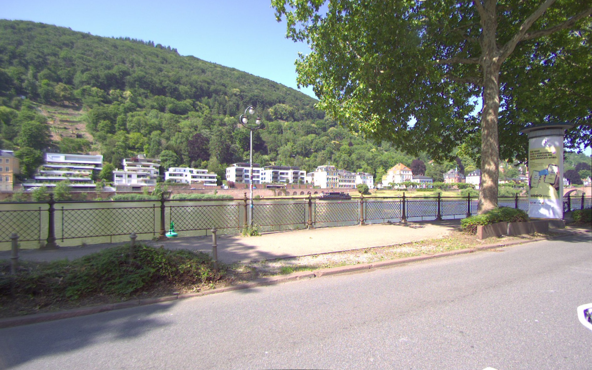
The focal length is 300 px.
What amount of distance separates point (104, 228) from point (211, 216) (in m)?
2.79

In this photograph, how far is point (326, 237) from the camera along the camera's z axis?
9106 millimetres

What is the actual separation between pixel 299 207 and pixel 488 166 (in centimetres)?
712

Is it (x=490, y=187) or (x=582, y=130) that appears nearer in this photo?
(x=490, y=187)

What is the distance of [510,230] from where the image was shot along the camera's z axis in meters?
10.4

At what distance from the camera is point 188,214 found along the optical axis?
902cm

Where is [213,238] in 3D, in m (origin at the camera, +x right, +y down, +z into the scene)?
(-2.36, 1.38, 8.46)

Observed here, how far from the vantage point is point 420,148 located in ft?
65.0

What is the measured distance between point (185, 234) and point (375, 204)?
7.70 metres

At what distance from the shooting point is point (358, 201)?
1231 cm

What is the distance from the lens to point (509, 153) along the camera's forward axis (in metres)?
21.2

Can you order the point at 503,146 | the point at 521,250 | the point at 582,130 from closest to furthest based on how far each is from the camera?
the point at 521,250 → the point at 503,146 → the point at 582,130

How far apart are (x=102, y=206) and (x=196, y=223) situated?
8.04ft

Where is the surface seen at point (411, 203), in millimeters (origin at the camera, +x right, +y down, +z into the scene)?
(5211, 709, 13926)

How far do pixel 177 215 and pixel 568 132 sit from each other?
2899cm

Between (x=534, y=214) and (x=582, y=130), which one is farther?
(x=582, y=130)

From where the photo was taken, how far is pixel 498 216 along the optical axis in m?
10.1

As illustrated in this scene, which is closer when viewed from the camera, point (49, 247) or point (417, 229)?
point (49, 247)

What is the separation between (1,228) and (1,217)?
24cm

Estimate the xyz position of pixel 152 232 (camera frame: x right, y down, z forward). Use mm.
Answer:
(-4166, 1245, 8655)

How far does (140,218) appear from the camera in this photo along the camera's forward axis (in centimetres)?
845

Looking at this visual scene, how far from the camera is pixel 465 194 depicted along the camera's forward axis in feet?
52.9

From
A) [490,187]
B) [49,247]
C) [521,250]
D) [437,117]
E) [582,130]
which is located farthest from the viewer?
[582,130]
